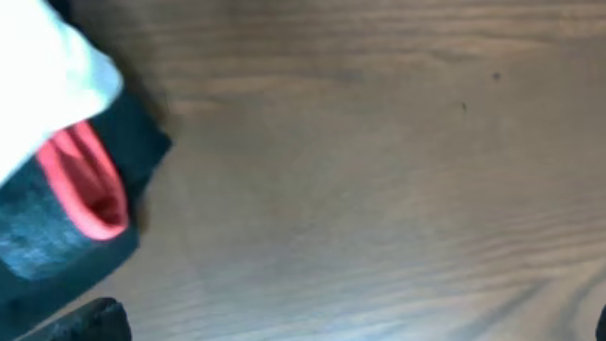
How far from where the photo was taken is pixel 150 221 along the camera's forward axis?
0.358 m

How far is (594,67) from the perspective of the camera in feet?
1.273

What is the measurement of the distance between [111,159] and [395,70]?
209 mm

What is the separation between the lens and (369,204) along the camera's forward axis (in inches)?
14.40

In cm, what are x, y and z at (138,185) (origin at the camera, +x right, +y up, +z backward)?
(-10.0, -0.9, -32.4)

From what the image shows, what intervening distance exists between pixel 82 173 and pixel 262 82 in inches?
5.73

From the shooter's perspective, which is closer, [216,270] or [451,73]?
[216,270]

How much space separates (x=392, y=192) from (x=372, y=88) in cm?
8.0

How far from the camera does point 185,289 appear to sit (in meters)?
0.353

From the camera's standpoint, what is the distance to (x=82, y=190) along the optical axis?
27.2 cm

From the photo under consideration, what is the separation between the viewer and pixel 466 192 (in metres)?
0.370

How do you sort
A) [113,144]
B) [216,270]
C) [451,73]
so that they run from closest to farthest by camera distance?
[113,144] → [216,270] → [451,73]

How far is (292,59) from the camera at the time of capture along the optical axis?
37.7 centimetres

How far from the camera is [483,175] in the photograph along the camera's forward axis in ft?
1.221

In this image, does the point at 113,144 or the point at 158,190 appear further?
the point at 158,190

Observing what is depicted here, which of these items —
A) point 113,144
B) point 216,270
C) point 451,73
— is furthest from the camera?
point 451,73

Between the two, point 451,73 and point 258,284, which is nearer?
point 258,284

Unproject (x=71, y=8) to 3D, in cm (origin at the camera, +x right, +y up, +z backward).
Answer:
(-16.4, 11.6, -37.4)

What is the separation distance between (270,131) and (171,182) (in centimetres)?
7.6

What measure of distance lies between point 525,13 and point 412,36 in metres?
0.101

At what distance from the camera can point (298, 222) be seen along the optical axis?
1.187 feet

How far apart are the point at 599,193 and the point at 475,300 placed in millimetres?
134

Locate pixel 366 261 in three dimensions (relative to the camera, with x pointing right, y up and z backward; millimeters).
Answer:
(46, -65, -361)
